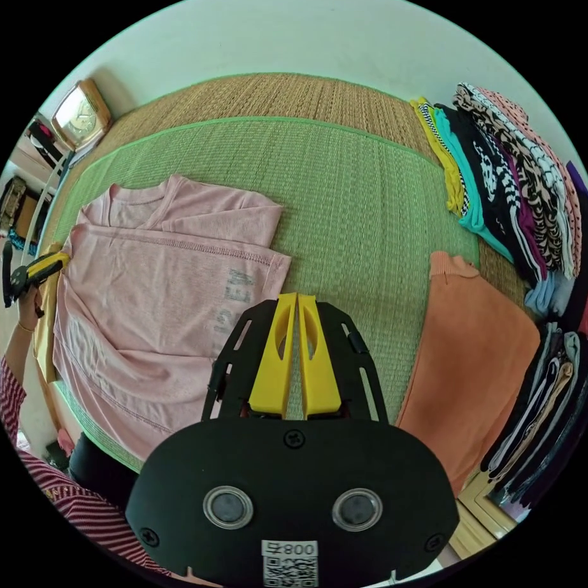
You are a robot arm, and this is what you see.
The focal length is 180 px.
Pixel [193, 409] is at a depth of 0.23 m.
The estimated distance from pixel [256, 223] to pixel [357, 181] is 0.20 m.
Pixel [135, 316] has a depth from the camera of 0.25 m.
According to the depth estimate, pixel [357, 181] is 0.28 m from the camera.
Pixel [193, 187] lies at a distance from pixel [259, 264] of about 0.20 m.
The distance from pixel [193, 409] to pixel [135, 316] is 0.20 m.
